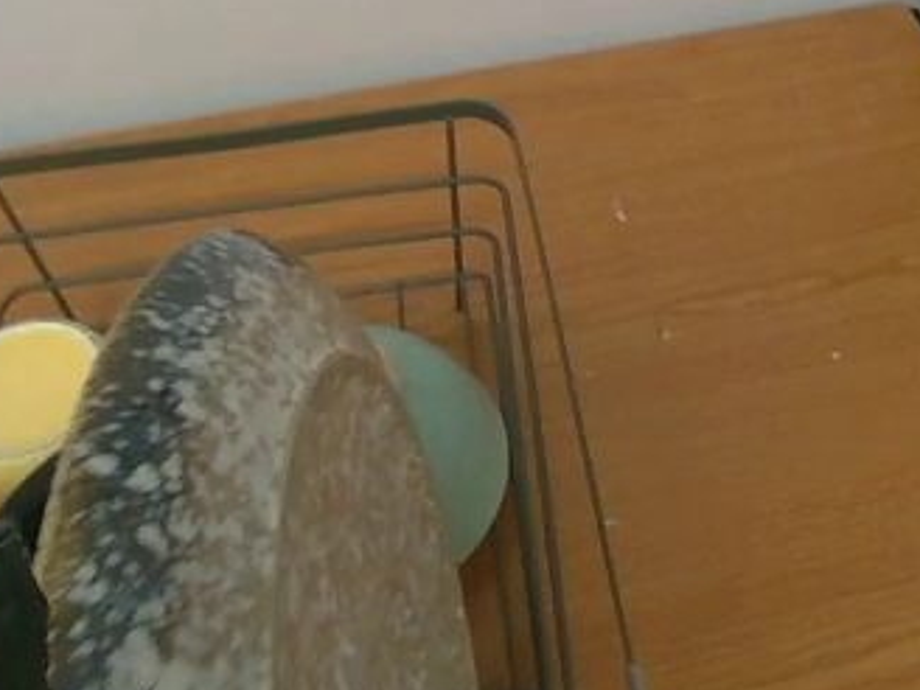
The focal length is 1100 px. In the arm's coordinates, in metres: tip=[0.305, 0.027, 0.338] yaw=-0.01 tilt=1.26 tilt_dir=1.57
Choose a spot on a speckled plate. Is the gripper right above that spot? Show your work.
Speckled plate: at (256, 618)
Where the gripper would land: below the image
Error right in the image ≈ -0.053 m
Error up in the image ≈ 0.034 m
Image right, in the arm's axes = (cos(yaw), sin(yaw)) = (cos(-0.01), sin(-0.01)) = (1.000, -0.010)
Image up, in the arm's axes = (-sin(yaw), cos(yaw)) = (0.010, 1.000)
Move = error right × image right + error up × image up = -0.053 × (1.000, -0.010) + 0.034 × (0.010, 1.000) = (-0.053, 0.035) m
Target = tip + move = (0.305, 0.027) + (-0.053, 0.035) = (0.252, 0.062) m
Length of the move = √((-0.053)² + 0.035²) = 0.064 m
Lined up (within 0.02 m)? 0.064 ≥ 0.02, so no
